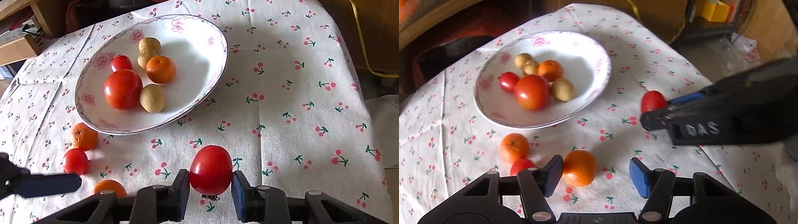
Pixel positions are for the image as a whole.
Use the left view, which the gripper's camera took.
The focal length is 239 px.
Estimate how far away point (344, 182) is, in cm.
17.2
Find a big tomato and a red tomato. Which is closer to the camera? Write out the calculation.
Big tomato: pixel (123, 88), depth ≈ 22.7 cm
Red tomato: pixel (211, 170), depth ≈ 13.9 cm
Comparison: 13.9 < 22.7
Answer: red tomato
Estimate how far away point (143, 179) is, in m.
0.212
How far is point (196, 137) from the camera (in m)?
0.226
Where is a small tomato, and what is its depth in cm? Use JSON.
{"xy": [75, 160], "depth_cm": 21.3}
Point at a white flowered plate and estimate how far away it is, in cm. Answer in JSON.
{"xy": [197, 61], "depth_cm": 27.1}
